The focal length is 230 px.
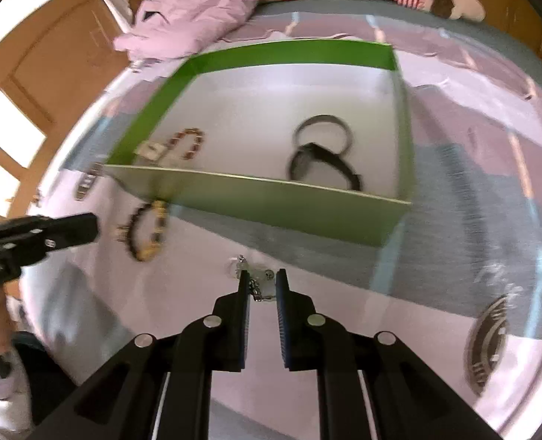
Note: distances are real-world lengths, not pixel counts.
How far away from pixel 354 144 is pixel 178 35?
1.687ft

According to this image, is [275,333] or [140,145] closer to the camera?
[275,333]

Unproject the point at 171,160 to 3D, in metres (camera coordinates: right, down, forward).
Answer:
(-0.091, -0.055, 0.192)

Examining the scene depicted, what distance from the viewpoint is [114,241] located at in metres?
0.234

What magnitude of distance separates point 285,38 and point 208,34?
21.6 centimetres

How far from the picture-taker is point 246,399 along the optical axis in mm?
135

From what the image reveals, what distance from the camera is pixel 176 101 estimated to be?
264 millimetres

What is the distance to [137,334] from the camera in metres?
0.177

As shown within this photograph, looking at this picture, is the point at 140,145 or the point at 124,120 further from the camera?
the point at 124,120

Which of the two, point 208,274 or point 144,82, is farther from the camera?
point 144,82

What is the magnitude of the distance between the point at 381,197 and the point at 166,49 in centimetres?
59.8

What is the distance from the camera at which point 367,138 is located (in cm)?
20.5

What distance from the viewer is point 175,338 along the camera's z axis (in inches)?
2.70

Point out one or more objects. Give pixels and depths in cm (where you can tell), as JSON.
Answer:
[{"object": "small silver clasp", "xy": [87, 182], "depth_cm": 31.5}, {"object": "dark bead bracelet", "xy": [148, 233]}, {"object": "brown bead bracelet", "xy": [190, 141]}, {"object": "green box", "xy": [298, 209], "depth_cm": 14.6}]

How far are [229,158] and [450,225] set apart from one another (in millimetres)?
227

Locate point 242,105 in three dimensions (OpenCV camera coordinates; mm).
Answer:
(-37, -150, 274)

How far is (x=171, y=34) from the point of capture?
15.08 inches

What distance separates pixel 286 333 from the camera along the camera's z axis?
74mm
